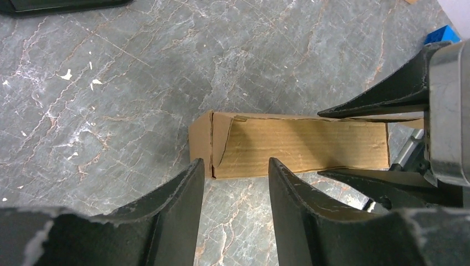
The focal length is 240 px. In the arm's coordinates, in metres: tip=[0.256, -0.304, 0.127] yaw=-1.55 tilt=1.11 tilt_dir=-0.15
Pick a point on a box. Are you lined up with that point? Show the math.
Box: pixel (235, 139)
Spot straight below the gripper: (225, 165)
Offset right in the picture ≈ 0.007 m
Offset up in the picture ≈ 0.019 m
Picture right, in the arm's axes = (cos(yaw), sin(yaw)) = (cos(-1.55), sin(-1.55)) = (0.021, -1.000)
Picture up, in the arm's axes = (-sin(yaw), cos(yaw)) = (1.000, 0.021)
Move = offset right * picture right + offset up * picture up = 0.007 * (0.021, -1.000) + 0.019 * (1.000, 0.021) = (0.019, -0.007) m
Target = tip + move = (0.256, -0.304) + (0.019, -0.007) = (0.275, -0.311) m
Distance to move = sqrt(0.019^2 + (-0.007)^2) = 0.02025 m
Lined up (within 0.02 m)? 0.02025 >= 0.02, so no
